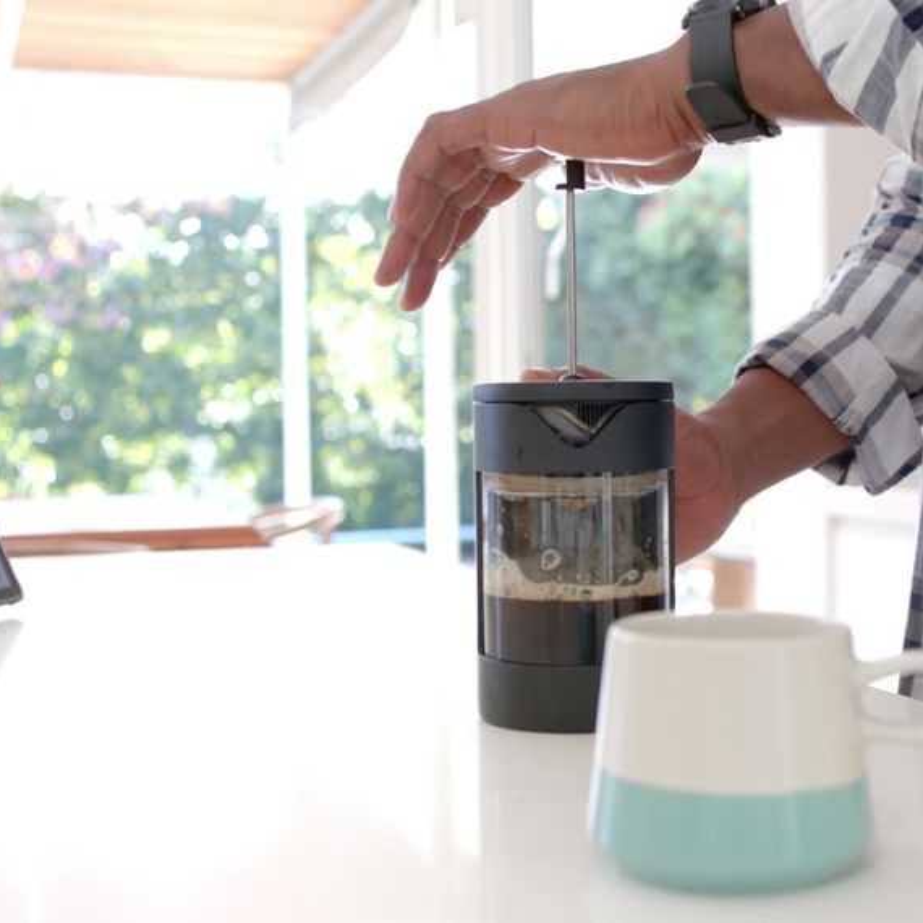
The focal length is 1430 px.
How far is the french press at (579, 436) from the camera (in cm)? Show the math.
Edges: (575, 159), (571, 734)
True size ≈ 29.1 cm
Size in the image = sqrt((575 - 571)^2 + (734 - 159)^2) = 575 px
Depth = focal length * true size / size in the image = 1430 * 29.1 / 575 = 72.4 cm
